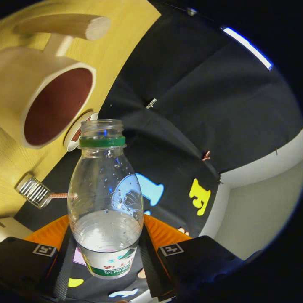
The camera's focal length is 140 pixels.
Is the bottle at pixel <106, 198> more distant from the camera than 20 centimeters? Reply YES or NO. NO
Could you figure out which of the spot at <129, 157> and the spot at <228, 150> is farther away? the spot at <228, 150>
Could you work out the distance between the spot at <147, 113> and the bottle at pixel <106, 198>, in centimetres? roughly 105.5 centimeters
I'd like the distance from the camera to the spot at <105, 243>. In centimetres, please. roughly 7.9 centimeters
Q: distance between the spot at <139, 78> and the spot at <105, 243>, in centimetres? roughly 106.3 centimeters
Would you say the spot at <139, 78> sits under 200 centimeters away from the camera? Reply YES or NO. YES
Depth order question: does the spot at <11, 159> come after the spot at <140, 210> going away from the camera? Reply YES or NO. YES
